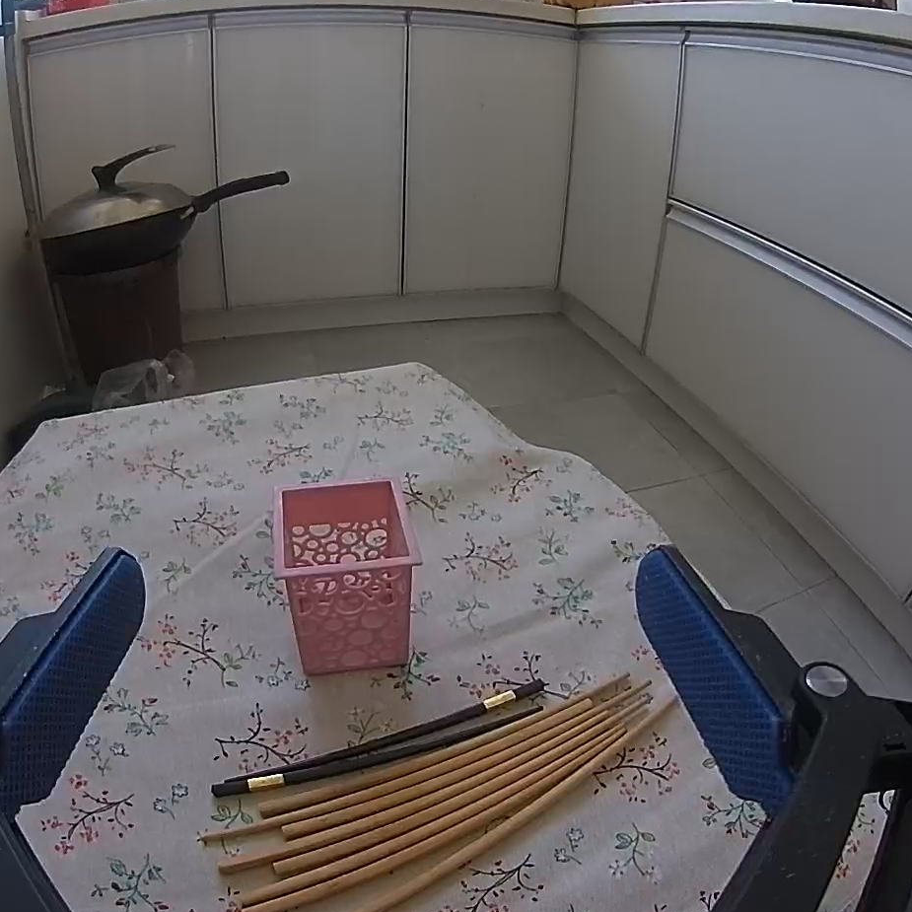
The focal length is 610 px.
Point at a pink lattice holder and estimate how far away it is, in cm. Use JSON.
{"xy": [341, 606], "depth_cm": 32.0}
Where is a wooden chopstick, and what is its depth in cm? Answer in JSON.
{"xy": [554, 794], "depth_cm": 26.9}
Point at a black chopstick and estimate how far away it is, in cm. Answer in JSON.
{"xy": [395, 744], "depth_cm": 30.6}
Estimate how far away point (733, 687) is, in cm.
7.0
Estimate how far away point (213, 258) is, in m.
1.259
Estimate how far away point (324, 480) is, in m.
0.513
